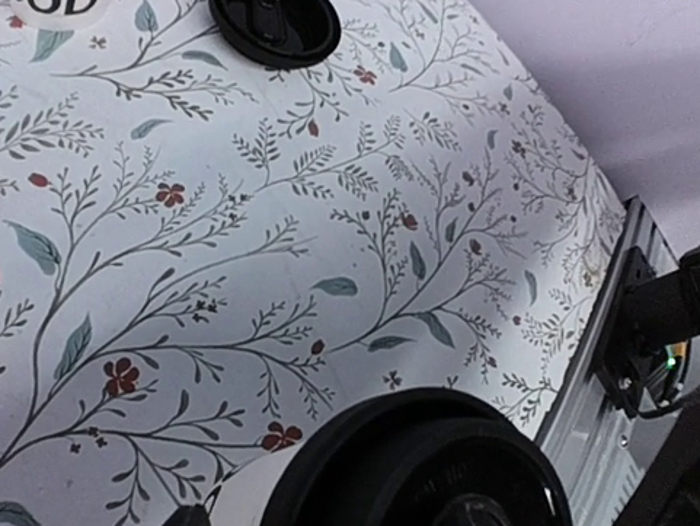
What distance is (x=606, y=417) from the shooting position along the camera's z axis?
13.43 inches

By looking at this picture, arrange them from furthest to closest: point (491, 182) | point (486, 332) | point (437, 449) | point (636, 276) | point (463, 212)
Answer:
1. point (636, 276)
2. point (491, 182)
3. point (463, 212)
4. point (486, 332)
5. point (437, 449)

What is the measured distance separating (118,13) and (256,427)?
239mm

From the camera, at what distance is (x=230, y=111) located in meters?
0.258

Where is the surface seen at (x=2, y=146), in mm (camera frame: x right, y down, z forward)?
(-155, -54, 181)

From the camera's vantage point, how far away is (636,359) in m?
0.372

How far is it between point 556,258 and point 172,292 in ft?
0.993

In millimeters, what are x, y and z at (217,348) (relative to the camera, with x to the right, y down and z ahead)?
(-56, 37, 204)

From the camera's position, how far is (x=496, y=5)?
1.764 feet

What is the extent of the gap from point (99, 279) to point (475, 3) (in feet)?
1.826

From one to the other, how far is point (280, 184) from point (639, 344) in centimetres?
33.6

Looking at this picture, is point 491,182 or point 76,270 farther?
point 491,182

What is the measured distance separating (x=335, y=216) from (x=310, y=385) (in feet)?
0.310

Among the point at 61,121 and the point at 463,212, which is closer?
the point at 61,121

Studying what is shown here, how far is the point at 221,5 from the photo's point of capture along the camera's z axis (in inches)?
10.16

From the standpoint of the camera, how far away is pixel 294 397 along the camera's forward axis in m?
0.215

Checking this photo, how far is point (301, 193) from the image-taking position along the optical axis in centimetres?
26.2

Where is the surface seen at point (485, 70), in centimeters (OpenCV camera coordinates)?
(13.2, -18.6, 44.7)

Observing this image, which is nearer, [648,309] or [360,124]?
[360,124]

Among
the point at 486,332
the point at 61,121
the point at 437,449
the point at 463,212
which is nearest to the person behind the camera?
the point at 437,449

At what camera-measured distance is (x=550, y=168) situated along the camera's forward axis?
1.438 feet

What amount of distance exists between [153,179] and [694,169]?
0.591 meters

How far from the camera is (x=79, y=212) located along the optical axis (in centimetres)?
19.2
